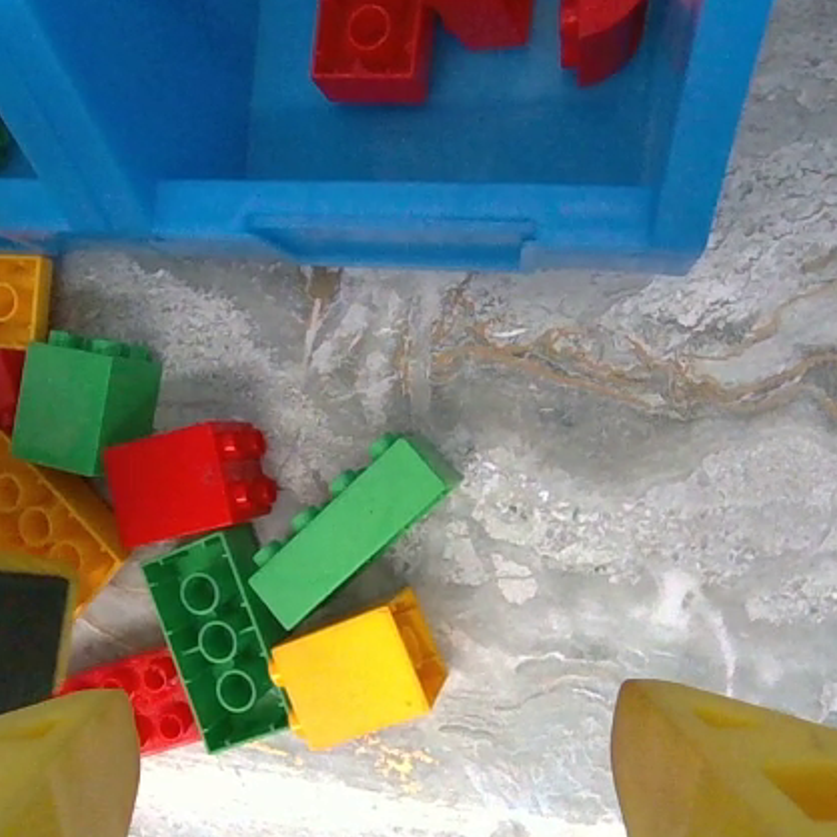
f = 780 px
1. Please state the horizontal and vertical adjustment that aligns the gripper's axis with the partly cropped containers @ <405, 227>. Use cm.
0.9 cm right, 3.4 cm up.
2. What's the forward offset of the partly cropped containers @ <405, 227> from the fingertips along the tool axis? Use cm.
Approx. 12.8 cm.
